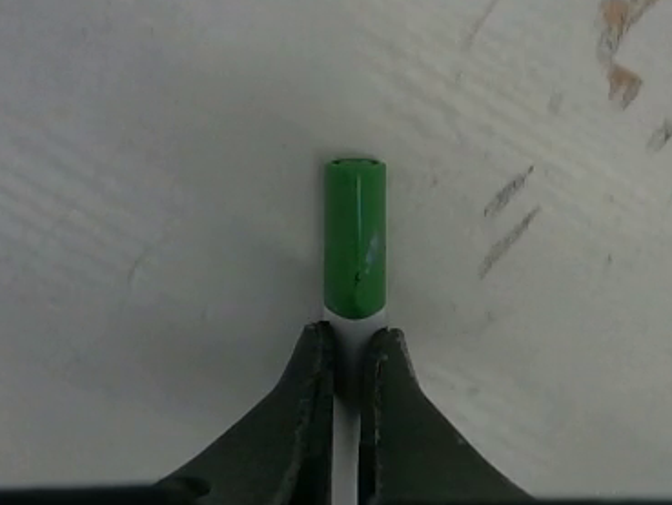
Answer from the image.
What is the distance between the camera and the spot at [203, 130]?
It's about 14.1 centimetres away.

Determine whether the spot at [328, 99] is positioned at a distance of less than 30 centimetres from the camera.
yes

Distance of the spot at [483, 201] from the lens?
The depth is 14.7 centimetres.

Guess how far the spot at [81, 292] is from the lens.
I'd estimate 14.9 centimetres.

